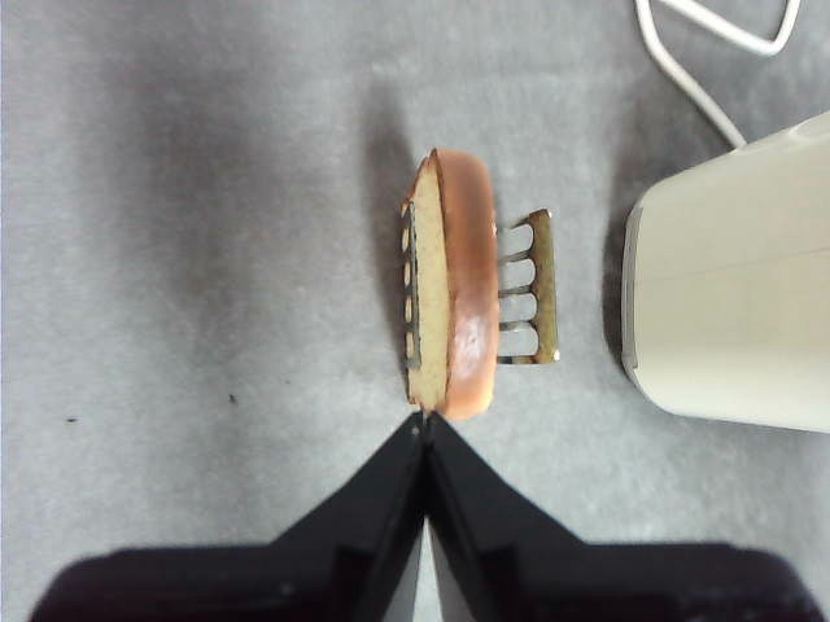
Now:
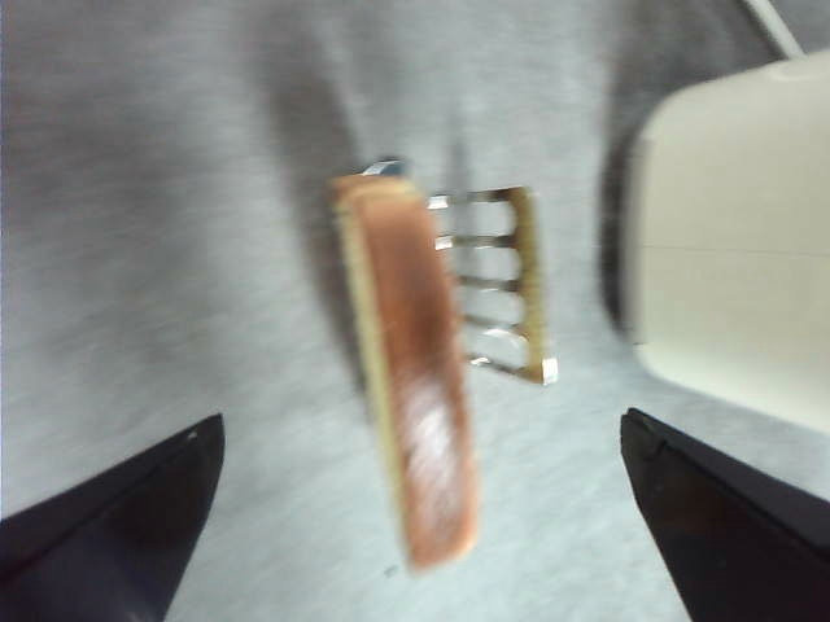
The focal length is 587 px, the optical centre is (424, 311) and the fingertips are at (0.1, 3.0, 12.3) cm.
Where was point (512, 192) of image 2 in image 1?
[534, 216]
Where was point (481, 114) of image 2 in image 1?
[514, 178]
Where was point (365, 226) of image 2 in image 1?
[437, 162]
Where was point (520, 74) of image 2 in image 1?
[544, 155]
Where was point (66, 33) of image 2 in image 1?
[236, 81]
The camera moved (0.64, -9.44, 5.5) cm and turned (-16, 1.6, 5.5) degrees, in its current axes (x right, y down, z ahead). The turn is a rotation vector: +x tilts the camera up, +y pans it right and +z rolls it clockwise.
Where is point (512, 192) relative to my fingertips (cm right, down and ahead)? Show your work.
Match in image 1: (534, 216)
Lens distortion: small
Without the rotation = (534, 216) rotated by (16, -1.6, -5.5) degrees = (508, 25)
Shift in y = 25 - 192 = -167 px
Pixels from centre = 25 - 311 = -286 px
Depth = (focal length * move down - pixels from centre * move ahead) / shift = (587 * (-9.44) - (-286) * 5.5) / (-167) = (-5541.28 - (-1573)) / (-167) = -3968.28 / (-167) = 23.8 cm
Right of the camera = (x - centre x) * depth / focal length = (512 - 424) * 23.8 / 587 = 3.6 cm
Down from the camera = (y - centre y) * depth / focal length = (192 - 311) * 23.8 / 587 = -4.8 cm
Offset = (right, down, depth) - fingertips = (3.6, -4.8, 23.8) - (0.1, 3.0, 12.3) = (3.5, -7.8, 11.5) cm
Between the fingers? no
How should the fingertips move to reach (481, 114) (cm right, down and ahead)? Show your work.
Match in image 1: (514, 178)
Lens distortion: small
Without the rotation = (514, 178) rotated by (16, -1.6, -5.5) degrees = (483, -19)
Shift in y = -19 - 114 = -133 px
Pixels from centre = -19 - 311 = -330 px
Depth = (focal length * move down - pixels from centre * move ahead) / shift = (587 * (-9.44) - (-330) * 5.5) / (-133) = (-5541.28 - (-1815)) / (-133) = -3726.28 / (-133) = 28.0 cm
Right of the camera = (x - centre x) * depth / focal length = (481 - 424) * 28.0 / 587 = 2.7 cm
Down from the camera = (y - centre y) * depth / focal length = (114 - 311) * 28.0 / 587 = -9.4 cm
Offset = (right, down, depth) - fingertips = (2.7, -9.4, 28.0) - (0.1, 3.0, 12.3) = (2.6, -12.4, 15.7) cm
Between the fingers? no
